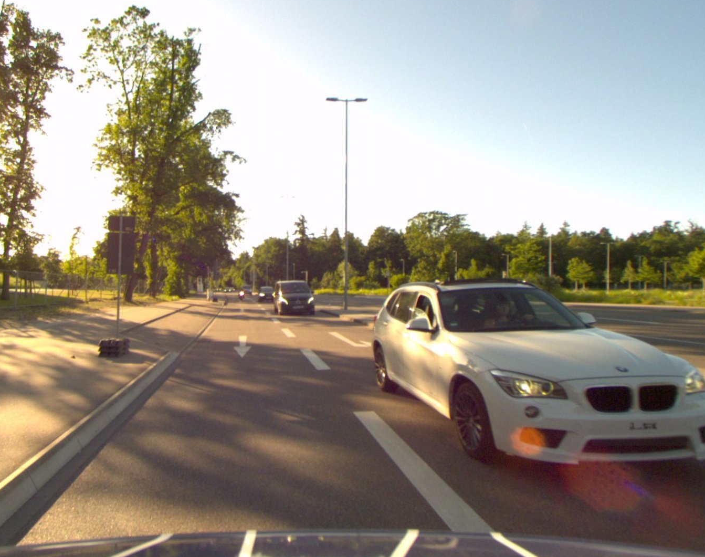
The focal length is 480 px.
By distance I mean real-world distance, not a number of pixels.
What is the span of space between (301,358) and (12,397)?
6319 mm

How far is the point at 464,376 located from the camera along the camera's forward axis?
4670 mm

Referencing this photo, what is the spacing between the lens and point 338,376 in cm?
892

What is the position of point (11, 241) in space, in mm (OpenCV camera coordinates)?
(-24421, -2732, 30165)

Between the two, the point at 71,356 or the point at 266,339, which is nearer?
the point at 71,356

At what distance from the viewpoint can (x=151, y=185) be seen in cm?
3217

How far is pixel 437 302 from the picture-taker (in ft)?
20.2

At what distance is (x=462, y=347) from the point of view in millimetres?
5315

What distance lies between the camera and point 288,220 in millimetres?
56987

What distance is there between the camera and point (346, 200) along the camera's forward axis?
28106 millimetres

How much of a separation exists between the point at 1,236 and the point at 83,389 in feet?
83.6

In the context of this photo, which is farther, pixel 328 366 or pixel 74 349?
pixel 74 349

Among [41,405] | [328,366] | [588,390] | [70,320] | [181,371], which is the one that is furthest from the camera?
[70,320]

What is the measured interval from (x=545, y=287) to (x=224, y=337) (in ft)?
117

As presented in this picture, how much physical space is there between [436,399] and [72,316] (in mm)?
19547

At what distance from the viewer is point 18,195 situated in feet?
99.7

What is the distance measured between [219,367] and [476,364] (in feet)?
21.2

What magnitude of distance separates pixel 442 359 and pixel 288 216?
53.4 metres

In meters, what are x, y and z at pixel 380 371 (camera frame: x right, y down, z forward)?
(0.34, 1.33, 6.99)

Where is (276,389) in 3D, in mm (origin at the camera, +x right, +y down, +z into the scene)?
(-1287, 1828, 7755)

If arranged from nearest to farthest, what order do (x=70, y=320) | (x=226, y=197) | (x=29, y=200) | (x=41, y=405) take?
(x=41, y=405) < (x=70, y=320) < (x=29, y=200) < (x=226, y=197)

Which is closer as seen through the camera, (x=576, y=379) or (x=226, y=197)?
(x=576, y=379)

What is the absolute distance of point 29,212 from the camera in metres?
29.6
